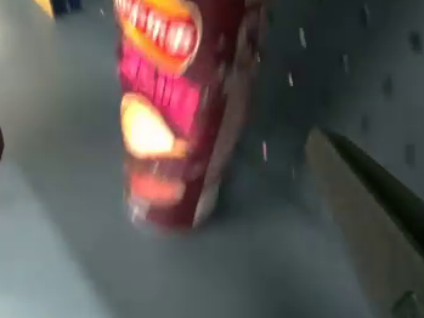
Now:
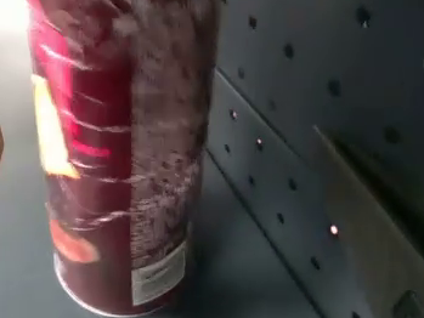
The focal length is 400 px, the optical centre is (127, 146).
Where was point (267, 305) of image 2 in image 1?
[268, 206]
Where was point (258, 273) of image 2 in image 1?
[257, 189]
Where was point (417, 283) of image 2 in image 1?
on the gripper
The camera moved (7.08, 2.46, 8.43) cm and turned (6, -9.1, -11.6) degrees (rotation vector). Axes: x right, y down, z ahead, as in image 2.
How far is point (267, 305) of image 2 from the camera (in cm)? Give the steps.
In image 1: (268, 206)
Lens distortion: small
Without the rotation = (268, 206) rotated by (-6, 9.1, 11.6) degrees = (327, 292)
Shift in x = 327 - 267 = 60 px
Pixels from centre = 327 - 127 = 200 px
Depth = (focal length · move right - pixels from centre · move ahead) / shift = (400 · 7.08 - 200 · 8.43) / 60 = (2832 - 1686) / 60 = 1146 / 60 = 19.1 cm
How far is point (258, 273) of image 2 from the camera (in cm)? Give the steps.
In image 1: (257, 189)
Lens distortion: small
Without the rotation = (257, 189) rotated by (-6, 9.1, 11.6) degrees = (318, 271)
Shift in x = 318 - 258 = 60 px
Pixels from centre = 318 - 127 = 191 px
Depth = (focal length · move right - pixels from centre · move ahead) / shift = (400 · 7.08 - 191 · 8.43) / 60 = (2832 - 1610.13) / 60 = 1221.87 / 60 = 20.4 cm
